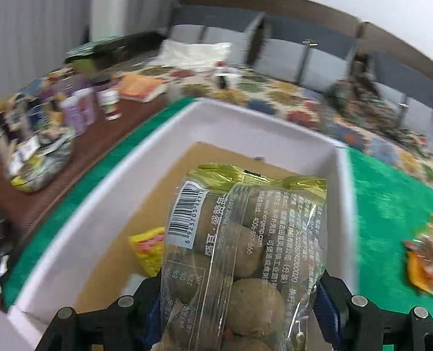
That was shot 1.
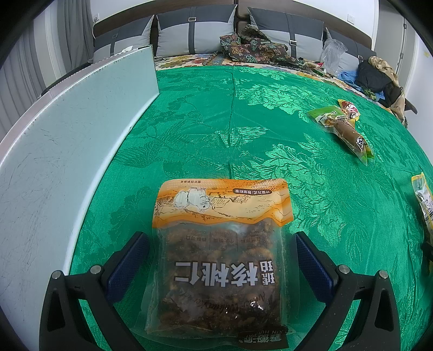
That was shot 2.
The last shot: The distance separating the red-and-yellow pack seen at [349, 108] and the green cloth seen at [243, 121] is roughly 23 cm.
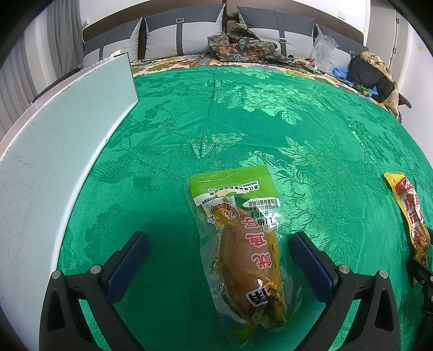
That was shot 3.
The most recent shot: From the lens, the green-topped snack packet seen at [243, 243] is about 8 cm away.
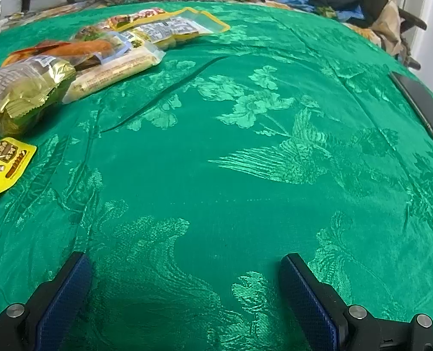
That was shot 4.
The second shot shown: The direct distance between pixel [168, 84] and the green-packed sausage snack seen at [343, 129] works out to 33 cm.
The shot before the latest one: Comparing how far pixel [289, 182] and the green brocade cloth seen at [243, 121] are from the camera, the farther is the green brocade cloth seen at [243, 121].
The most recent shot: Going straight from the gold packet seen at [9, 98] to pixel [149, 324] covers 18 cm.
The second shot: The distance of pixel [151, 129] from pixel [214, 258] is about 17 cm.
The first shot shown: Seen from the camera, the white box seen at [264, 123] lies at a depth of 41 cm.
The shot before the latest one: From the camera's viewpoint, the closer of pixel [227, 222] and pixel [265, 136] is pixel [227, 222].
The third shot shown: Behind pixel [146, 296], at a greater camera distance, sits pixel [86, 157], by 6 cm.
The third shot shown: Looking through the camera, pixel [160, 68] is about 64 cm away.
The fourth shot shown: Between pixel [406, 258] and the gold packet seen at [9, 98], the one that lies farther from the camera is the gold packet seen at [9, 98].
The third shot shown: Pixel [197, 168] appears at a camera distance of 15 cm.
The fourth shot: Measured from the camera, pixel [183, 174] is 15 cm away.
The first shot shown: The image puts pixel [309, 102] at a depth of 100 cm.
